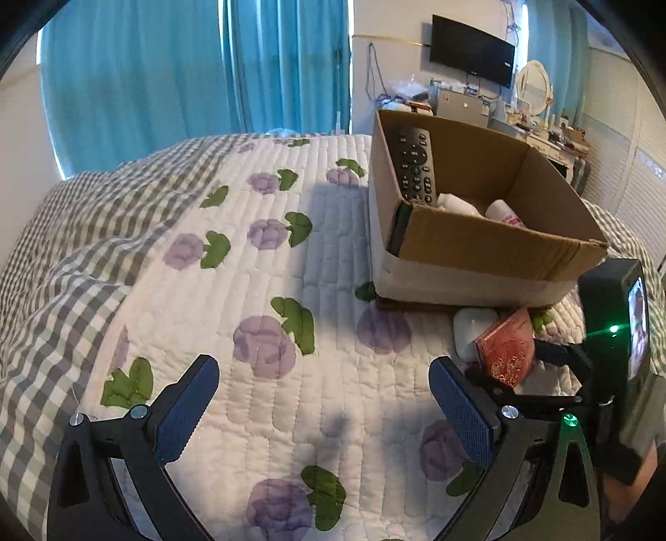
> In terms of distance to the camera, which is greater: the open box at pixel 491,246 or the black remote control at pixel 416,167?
The black remote control.
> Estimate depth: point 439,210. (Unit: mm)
124 mm.
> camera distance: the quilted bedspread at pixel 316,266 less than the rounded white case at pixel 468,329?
No.
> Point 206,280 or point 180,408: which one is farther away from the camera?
Point 206,280.
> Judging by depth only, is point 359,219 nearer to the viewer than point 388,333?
No.
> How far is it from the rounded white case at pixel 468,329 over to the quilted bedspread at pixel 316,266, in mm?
143 mm.
